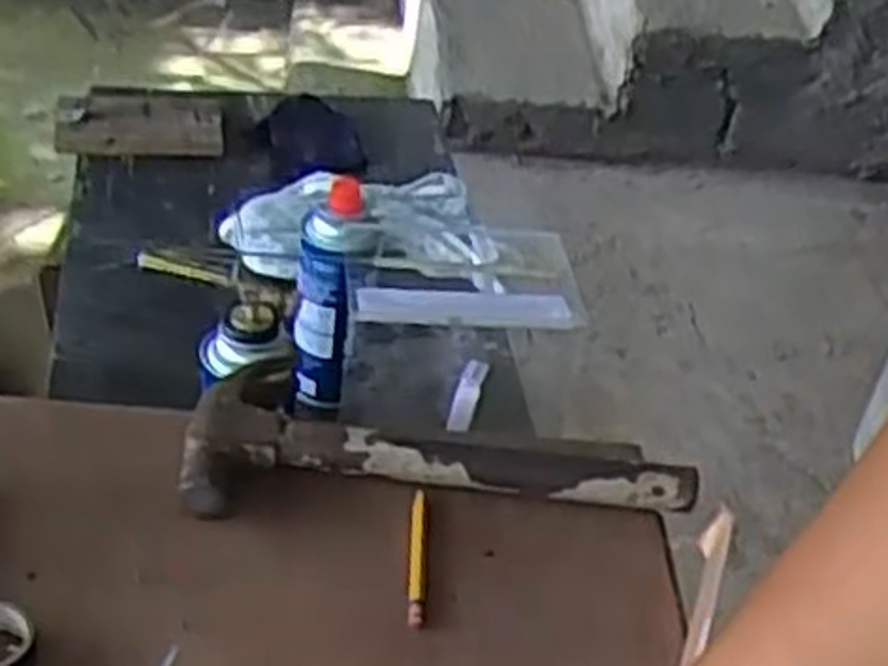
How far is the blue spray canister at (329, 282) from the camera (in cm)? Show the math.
Opposite edges: (344, 176), (322, 418)
True size parallel to the image plane ≈ 20.1 cm
Apparent size = √((344 − 322)² + (418 − 176)²) = 243 px
Focal length ≈ 1270 px
Depth = focal length × true size ÷ apparent size = 1270 × 20.1 ÷ 243 = 105.0 cm
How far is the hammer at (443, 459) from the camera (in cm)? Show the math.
Opposite edges: (178, 478), (699, 472)
True size parallel to the image plane ≈ 30.9 cm
Apparent size = √((699 − 178)² + (478 − 472)²) = 521 px
Depth = focal length × true size ÷ apparent size = 1270 × 30.9 ÷ 521 = 75.3 cm
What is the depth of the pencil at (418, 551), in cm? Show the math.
Opposite edges: (418, 490), (416, 629)
True size parallel to the image plane ≈ 7.7 cm
Apparent size = √((418 − 416)² + (629 − 490)²) = 139 px
Depth = focal length × true size ÷ apparent size = 1270 × 7.7 ÷ 139 = 70.4 cm
